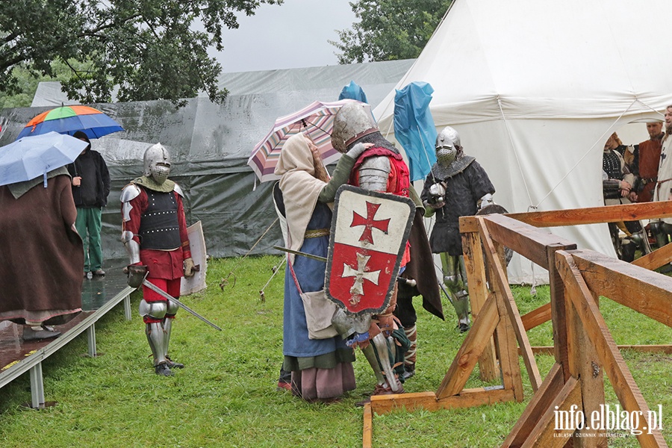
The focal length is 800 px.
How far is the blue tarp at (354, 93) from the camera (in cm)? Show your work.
Endpoints: (338, 99), (367, 99)
Physical size ≈ 25.4 cm
Apparent size = 367 − 338 = 29 px
Depth = focal length × physical size ÷ apparent size = 800 × 25.4 ÷ 29 = 700.7 cm
